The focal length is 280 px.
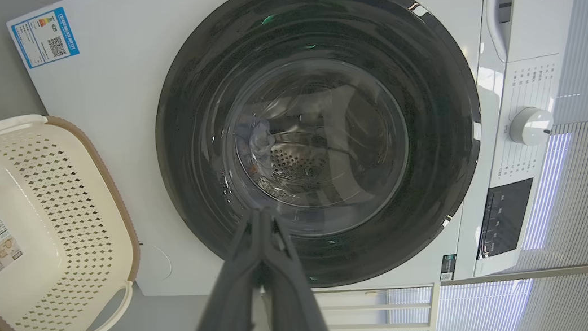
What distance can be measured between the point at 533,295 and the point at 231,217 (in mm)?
1587

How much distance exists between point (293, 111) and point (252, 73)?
94mm

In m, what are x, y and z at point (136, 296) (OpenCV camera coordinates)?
(-0.357, 0.300, 0.589)

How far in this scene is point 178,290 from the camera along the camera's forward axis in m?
0.555

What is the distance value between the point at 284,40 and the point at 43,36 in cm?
33.9

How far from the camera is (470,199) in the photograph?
0.456 meters

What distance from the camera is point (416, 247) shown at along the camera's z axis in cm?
44.1

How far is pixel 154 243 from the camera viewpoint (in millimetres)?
503

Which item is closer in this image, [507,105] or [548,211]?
[507,105]

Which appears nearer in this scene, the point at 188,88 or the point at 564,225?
the point at 188,88

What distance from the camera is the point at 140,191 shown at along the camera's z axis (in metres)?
0.453

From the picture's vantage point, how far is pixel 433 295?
1325mm

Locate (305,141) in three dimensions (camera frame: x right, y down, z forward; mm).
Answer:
(17, -39, 455)

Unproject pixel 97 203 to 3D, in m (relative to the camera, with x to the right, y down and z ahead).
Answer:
(-0.303, 0.058, 0.396)

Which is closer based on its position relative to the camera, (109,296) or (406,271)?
(109,296)

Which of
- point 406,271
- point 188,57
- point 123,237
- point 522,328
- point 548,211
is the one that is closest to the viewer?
point 188,57

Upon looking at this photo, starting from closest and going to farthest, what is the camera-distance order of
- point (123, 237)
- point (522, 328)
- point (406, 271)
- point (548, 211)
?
1. point (123, 237)
2. point (406, 271)
3. point (548, 211)
4. point (522, 328)

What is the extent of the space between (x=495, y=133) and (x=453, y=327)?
1436mm

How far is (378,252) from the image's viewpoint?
17.86 inches

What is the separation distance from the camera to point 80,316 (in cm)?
34.0

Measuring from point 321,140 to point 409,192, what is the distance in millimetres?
153

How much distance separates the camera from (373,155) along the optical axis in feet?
1.436

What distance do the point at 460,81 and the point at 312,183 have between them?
252 mm
